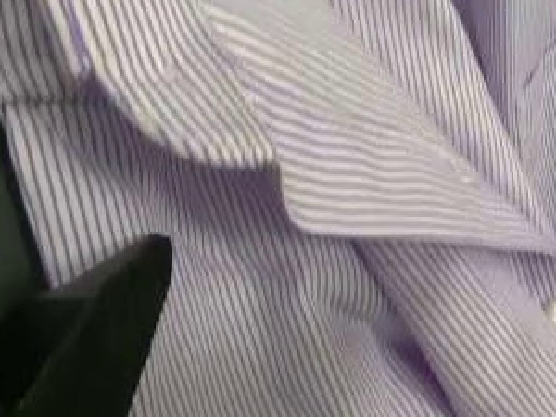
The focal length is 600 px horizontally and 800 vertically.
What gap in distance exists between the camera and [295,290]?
150 mm

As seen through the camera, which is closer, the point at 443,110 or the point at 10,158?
the point at 10,158

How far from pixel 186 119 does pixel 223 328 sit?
48mm

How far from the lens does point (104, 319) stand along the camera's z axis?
3.90 inches

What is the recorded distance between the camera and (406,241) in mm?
153

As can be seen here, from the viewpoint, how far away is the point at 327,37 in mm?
147

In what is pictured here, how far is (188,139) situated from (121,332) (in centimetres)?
2.7

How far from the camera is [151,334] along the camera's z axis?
11.5 cm

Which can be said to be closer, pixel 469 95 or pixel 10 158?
pixel 10 158

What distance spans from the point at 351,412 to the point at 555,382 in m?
0.06

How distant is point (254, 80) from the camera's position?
125 mm

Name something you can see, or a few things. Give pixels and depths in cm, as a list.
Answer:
- shirt (380, 353): 16.0 cm

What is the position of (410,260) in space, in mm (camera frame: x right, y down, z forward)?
(35, 10, 154)

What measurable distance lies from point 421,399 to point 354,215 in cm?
5.1

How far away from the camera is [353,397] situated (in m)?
0.15

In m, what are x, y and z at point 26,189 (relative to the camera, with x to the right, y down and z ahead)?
(-0.047, -0.002, 0.121)

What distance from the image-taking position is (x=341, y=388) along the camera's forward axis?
0.15 meters
